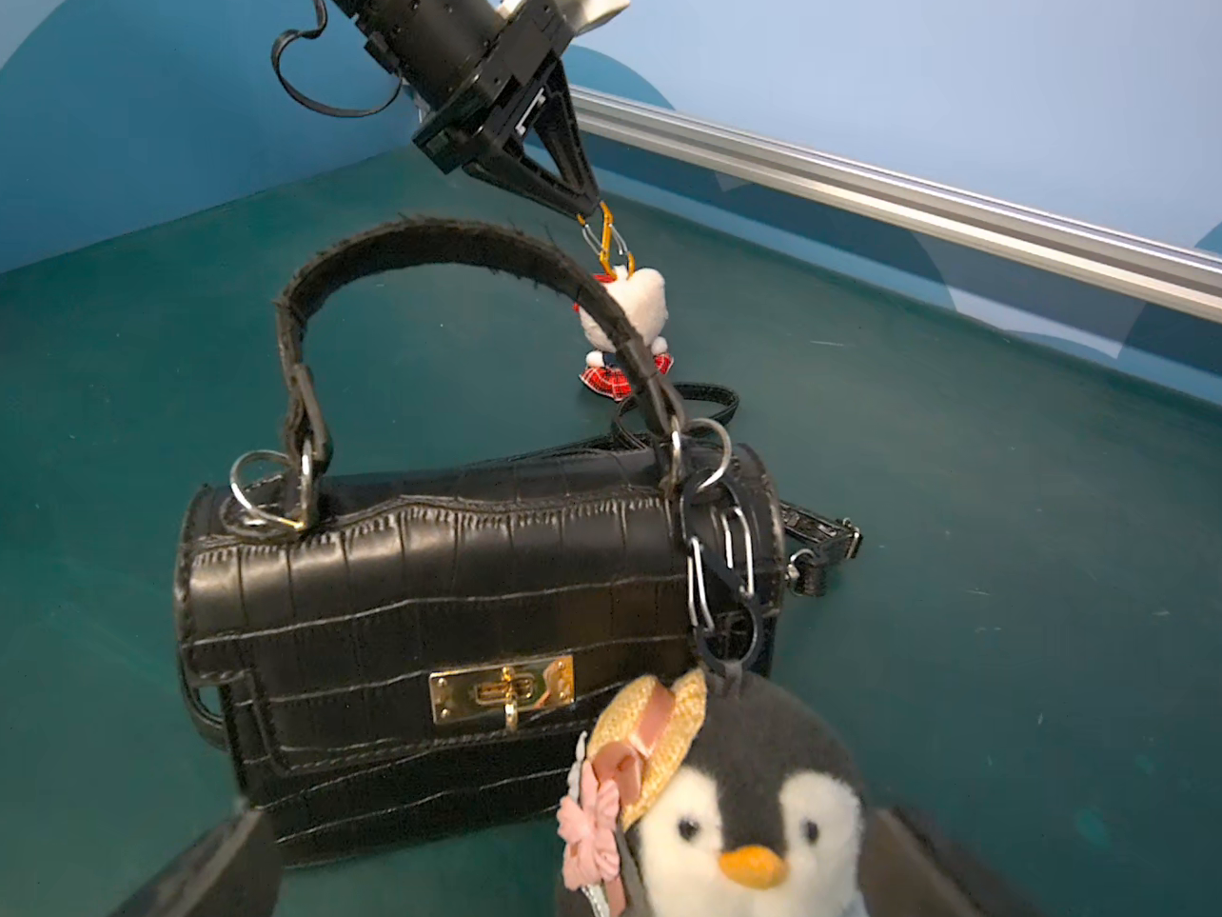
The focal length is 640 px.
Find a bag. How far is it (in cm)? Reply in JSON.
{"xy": [418, 624], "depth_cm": 18.6}
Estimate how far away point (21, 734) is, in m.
0.276
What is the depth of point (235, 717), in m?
0.187
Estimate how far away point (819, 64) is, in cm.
55.3
